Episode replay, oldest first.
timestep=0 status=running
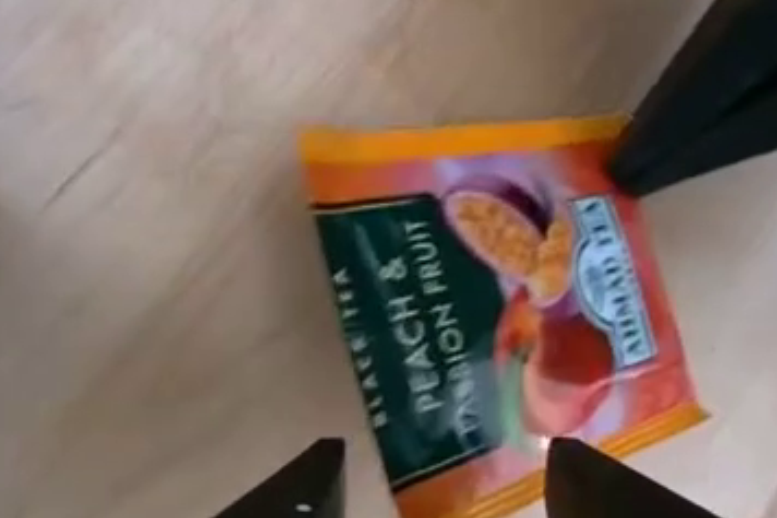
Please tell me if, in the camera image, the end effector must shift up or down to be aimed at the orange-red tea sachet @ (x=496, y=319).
up

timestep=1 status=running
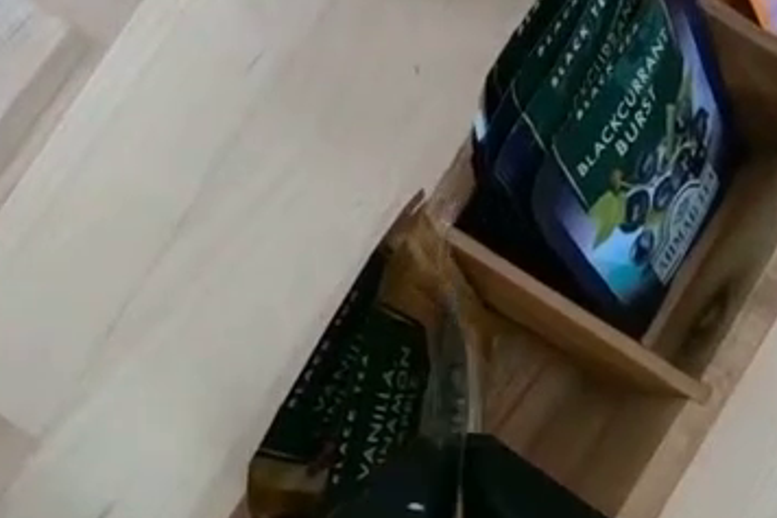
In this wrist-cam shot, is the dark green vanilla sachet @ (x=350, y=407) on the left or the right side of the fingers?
left

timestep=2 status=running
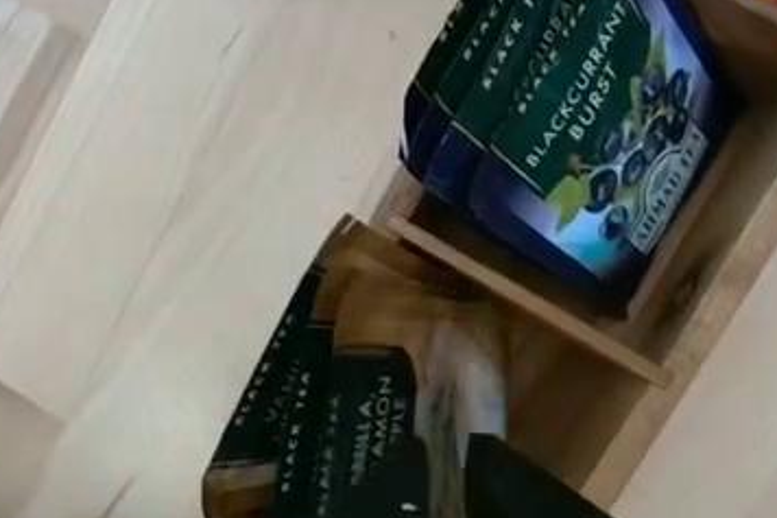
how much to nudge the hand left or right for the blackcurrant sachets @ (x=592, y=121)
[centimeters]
4.0cm right

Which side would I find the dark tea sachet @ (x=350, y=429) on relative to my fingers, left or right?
left

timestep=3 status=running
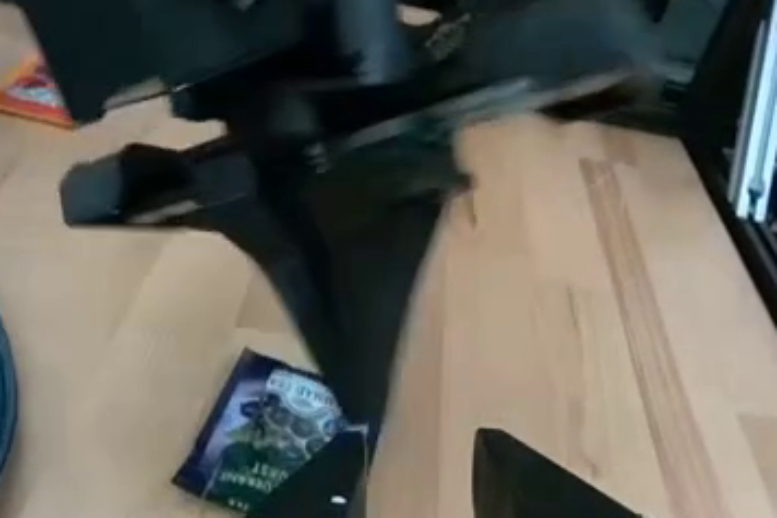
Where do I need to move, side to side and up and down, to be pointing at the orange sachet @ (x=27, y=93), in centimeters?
21.4cm left and 5.3cm up

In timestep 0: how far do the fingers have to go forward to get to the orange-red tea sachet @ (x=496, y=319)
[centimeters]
2.9cm

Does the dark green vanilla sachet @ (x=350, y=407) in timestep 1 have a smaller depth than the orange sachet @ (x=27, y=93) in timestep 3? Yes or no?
yes

